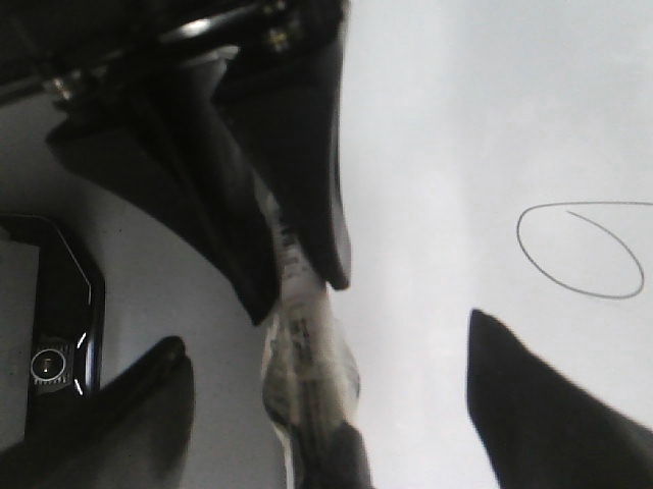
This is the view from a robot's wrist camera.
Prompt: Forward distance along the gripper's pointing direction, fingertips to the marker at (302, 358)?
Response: About 1.4 centimetres along the axis.

